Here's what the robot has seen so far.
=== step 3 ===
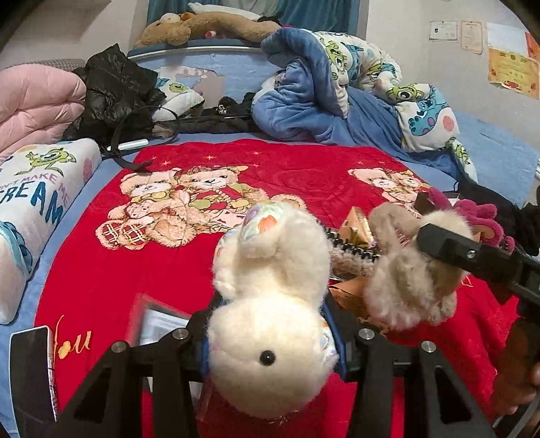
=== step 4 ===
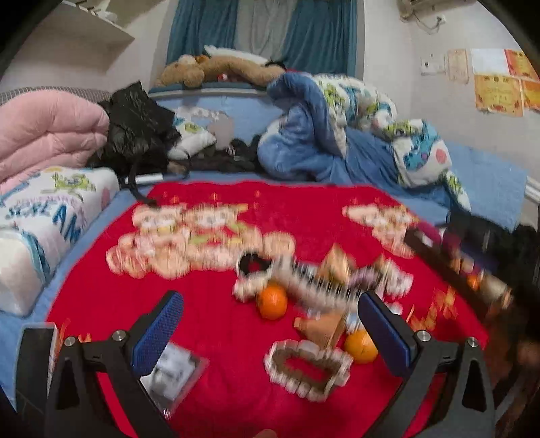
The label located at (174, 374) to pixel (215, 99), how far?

roughly 1373 mm

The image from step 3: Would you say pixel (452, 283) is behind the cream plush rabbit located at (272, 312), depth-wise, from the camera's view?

yes

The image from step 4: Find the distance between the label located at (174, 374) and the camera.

roughly 137 mm

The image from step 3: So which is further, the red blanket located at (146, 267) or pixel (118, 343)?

the red blanket located at (146, 267)

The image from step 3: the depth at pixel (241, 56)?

roughly 989 mm

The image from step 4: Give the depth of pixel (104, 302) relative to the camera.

roughly 188 mm

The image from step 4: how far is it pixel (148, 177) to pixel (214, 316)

roughly 739 mm

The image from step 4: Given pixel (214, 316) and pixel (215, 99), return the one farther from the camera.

pixel (215, 99)

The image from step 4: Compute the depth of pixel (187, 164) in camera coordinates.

roughly 898 mm

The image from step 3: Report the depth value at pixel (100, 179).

roughly 418 mm

